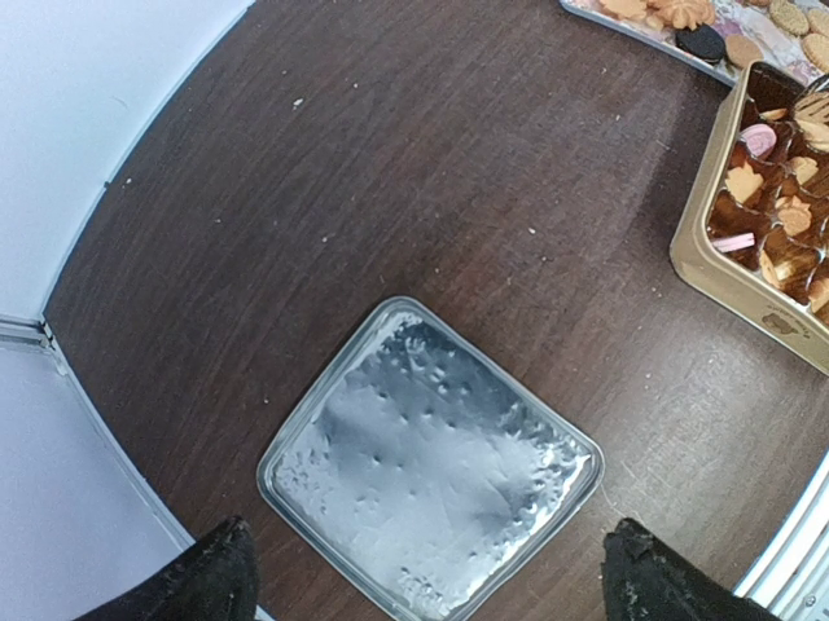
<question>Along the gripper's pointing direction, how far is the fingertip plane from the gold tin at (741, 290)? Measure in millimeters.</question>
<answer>151</answer>
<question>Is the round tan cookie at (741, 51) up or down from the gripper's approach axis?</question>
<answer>up</answer>
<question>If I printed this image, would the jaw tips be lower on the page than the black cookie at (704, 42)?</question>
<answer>yes</answer>
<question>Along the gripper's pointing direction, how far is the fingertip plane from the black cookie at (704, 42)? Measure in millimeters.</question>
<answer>280</answer>
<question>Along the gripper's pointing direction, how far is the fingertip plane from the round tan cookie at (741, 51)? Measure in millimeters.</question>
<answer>281</answer>
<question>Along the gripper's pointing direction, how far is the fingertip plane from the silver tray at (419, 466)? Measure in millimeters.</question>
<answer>155</answer>
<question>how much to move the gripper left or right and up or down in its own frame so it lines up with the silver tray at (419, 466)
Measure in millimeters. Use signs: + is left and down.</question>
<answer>(8, 117)</answer>
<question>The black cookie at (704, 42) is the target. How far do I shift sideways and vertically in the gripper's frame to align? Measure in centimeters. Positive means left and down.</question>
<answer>(-23.2, -19.6)</answer>
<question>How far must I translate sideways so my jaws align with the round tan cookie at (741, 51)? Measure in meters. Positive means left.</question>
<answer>-0.276</answer>
